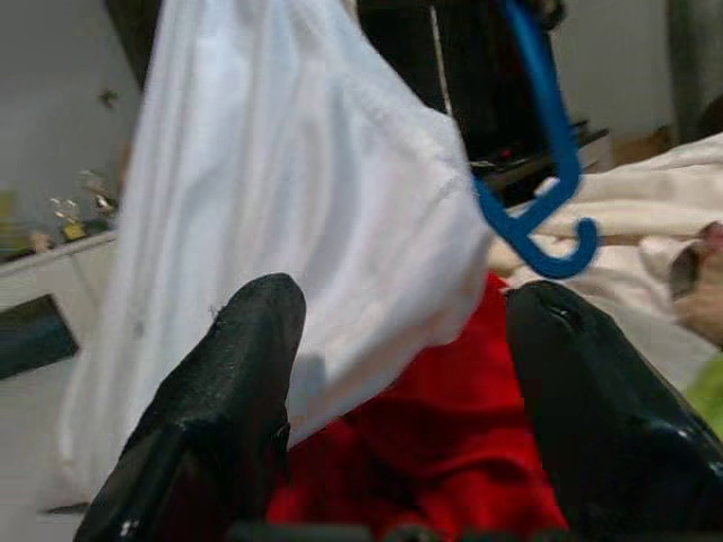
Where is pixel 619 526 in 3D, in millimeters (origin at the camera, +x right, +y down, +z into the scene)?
(36, 36, 64)

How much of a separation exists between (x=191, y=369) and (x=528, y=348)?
0.064 m

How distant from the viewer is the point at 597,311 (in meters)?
0.079

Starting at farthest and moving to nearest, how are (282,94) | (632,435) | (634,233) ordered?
(634,233) → (282,94) → (632,435)

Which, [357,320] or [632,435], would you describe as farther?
[357,320]

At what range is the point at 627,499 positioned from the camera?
0.063 meters

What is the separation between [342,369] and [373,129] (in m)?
0.081

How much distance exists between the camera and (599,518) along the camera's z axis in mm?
66

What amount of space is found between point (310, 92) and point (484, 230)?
0.084 m

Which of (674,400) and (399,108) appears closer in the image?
(674,400)

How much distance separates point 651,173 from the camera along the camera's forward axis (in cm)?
49.4

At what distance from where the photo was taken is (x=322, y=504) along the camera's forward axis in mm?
198

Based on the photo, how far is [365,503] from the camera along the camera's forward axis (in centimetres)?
20.1

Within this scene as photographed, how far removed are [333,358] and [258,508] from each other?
0.182ft

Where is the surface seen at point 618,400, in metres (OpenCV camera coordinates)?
(0.035, 0.018, 0.063)

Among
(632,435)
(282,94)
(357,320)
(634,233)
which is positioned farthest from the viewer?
(634,233)

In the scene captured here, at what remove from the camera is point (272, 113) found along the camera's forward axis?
0.175 meters

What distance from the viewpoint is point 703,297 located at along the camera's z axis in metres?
0.244

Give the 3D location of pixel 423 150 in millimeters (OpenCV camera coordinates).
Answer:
(18, -37, 141)

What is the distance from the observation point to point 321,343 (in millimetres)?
126

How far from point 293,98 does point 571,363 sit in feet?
0.458

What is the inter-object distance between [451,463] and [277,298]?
0.439 feet
